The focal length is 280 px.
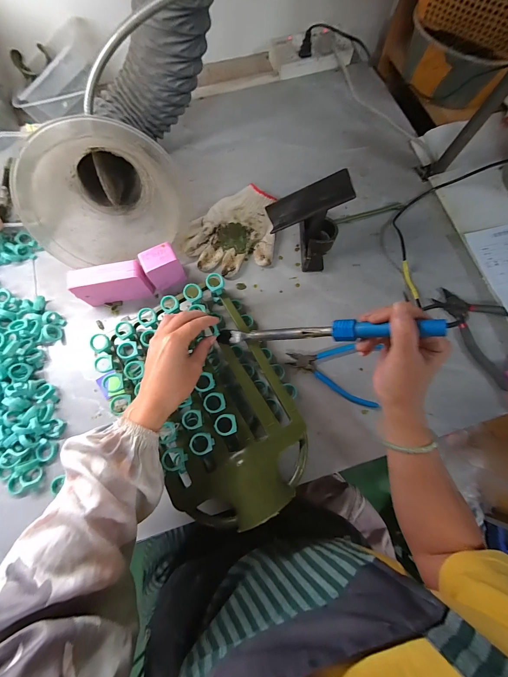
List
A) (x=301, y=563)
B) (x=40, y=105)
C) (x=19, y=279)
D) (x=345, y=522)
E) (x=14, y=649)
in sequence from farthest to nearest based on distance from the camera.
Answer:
(x=40, y=105) → (x=19, y=279) → (x=345, y=522) → (x=301, y=563) → (x=14, y=649)

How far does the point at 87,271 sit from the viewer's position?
0.432 metres

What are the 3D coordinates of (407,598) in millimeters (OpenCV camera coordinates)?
(125, 211, 228)

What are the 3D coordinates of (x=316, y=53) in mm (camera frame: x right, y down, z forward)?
(143, -650, 642)

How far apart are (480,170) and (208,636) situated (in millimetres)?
833

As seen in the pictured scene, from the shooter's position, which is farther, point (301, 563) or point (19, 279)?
point (19, 279)

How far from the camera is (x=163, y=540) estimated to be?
497 mm

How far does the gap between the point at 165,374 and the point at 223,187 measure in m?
0.427

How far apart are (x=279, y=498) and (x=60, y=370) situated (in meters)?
0.391

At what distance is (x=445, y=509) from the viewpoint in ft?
1.050

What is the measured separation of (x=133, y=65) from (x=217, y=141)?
0.186 meters

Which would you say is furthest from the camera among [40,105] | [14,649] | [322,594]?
[40,105]

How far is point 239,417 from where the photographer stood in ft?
1.262

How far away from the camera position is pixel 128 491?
0.293 metres

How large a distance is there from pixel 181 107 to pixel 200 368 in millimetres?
501

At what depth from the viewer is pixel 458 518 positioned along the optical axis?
0.316m

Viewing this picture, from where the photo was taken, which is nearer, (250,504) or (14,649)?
(14,649)

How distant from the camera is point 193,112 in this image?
2.040 ft

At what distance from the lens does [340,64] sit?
647mm

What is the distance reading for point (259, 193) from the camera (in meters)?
0.518

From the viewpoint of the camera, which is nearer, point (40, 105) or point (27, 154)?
point (27, 154)

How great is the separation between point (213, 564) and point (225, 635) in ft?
0.412

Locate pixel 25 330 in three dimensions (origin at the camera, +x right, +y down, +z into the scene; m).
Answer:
(-0.364, -0.013, 0.448)
